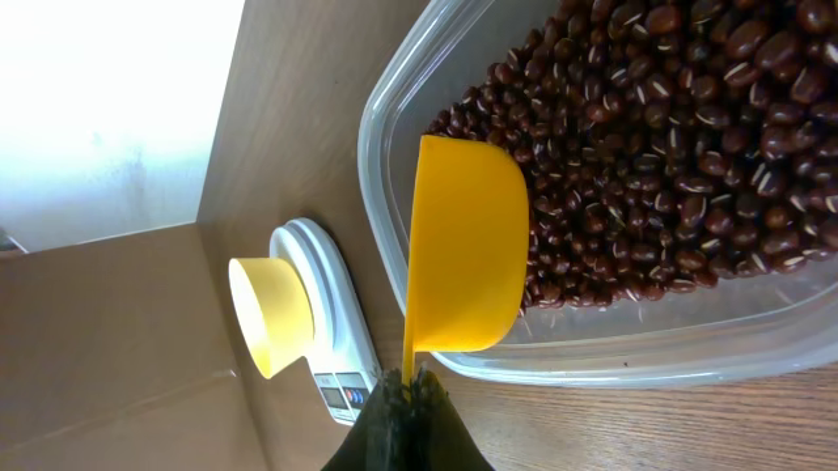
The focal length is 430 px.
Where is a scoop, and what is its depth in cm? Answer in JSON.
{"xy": [469, 223], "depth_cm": 10.4}
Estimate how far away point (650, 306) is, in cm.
12.9
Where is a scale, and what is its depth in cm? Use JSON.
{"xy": [338, 352], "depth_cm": 39.9}
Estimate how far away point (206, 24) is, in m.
0.499
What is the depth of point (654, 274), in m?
0.125
